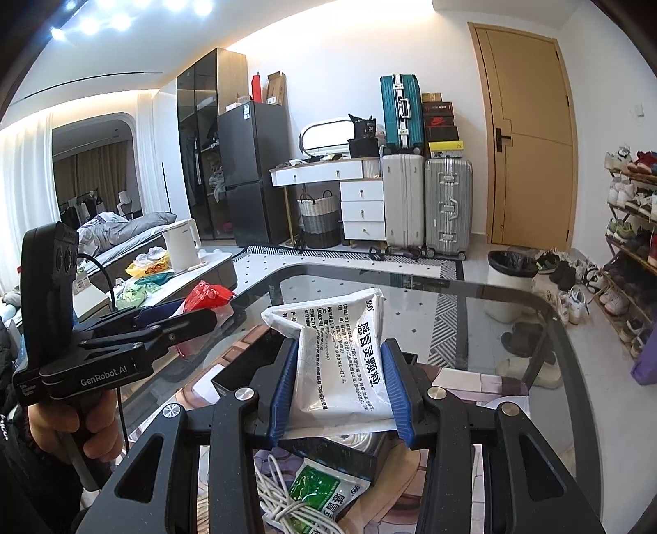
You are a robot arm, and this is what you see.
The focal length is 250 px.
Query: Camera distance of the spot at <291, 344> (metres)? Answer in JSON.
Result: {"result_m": 0.11}
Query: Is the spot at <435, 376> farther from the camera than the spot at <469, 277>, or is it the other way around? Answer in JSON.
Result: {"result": "spot at <469, 277>"}
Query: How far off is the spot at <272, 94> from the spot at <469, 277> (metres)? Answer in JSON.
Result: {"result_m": 2.54}
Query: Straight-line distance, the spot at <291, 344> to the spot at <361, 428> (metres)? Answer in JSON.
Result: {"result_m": 0.05}
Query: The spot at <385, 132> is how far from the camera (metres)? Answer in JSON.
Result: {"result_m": 1.59}
